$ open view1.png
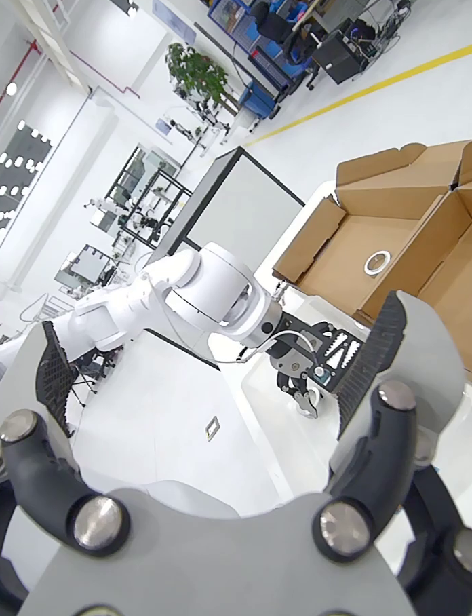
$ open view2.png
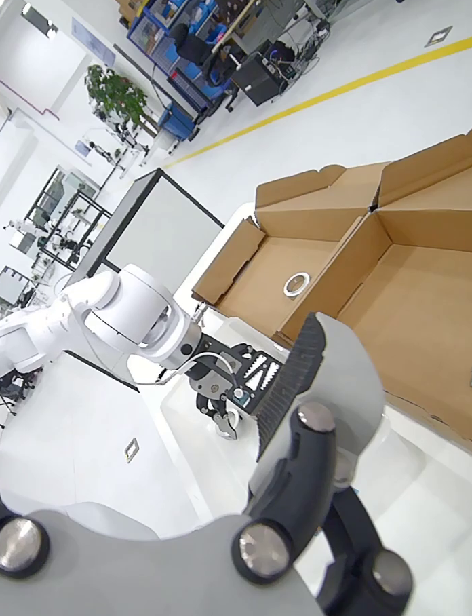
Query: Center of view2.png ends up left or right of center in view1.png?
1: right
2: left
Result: 1
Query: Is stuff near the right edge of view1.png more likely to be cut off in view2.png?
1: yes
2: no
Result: 2
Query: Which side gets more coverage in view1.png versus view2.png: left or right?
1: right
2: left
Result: 2
